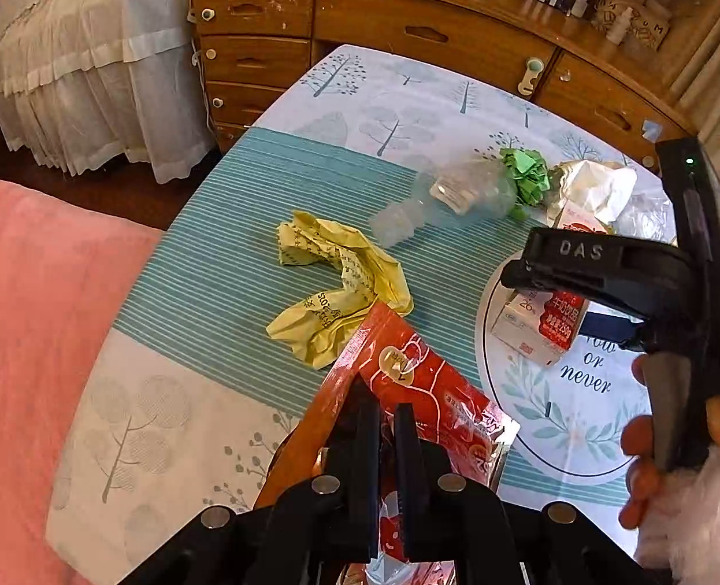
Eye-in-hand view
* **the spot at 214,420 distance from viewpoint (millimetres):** 205
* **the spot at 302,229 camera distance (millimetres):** 228
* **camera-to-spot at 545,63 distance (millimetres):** 533
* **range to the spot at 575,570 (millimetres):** 41
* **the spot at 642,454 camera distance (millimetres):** 112
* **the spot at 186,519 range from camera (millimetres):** 172
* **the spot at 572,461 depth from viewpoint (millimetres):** 205
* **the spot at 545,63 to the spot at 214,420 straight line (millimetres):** 783
